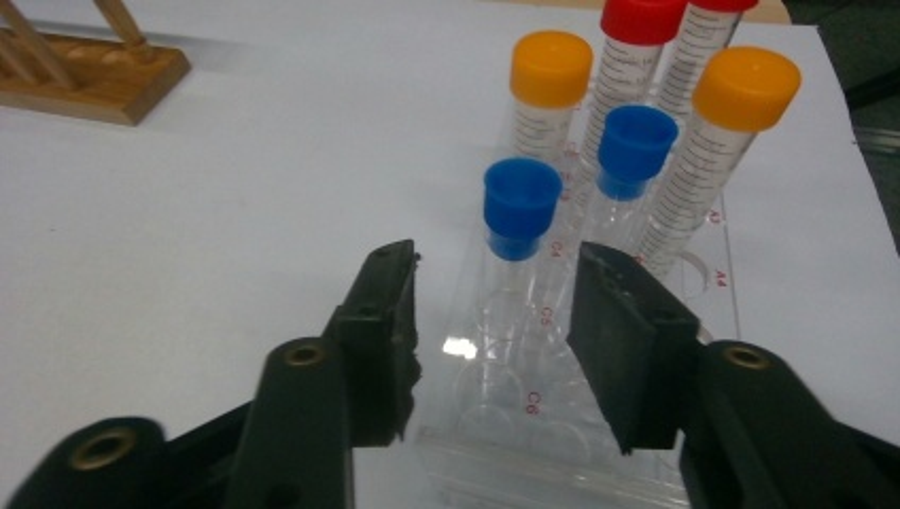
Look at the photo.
Operator: how long is the blue cap seen at <523, 185> actually, not in the image
A: 80 millimetres
B: 23 millimetres
C: 43 millimetres
Robot: B
Operator: I'm curious how wide the blue cap seen at <523, 185> is.
Robot: 14 millimetres
Operator: The blue cap seen at <523, 185> is how far from the camera?
A: 431 millimetres
B: 208 millimetres
C: 100 millimetres
Robot: C
